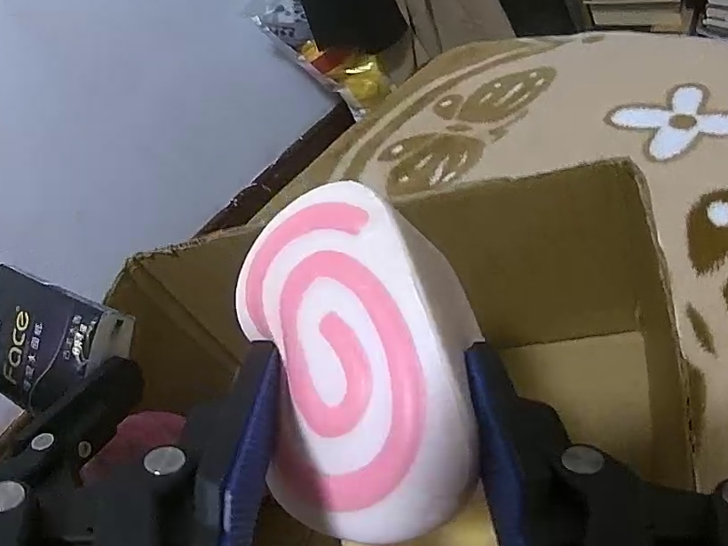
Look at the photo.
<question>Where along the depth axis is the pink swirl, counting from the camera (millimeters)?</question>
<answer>Roughly 101 mm</answer>
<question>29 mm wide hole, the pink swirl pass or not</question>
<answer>No</answer>
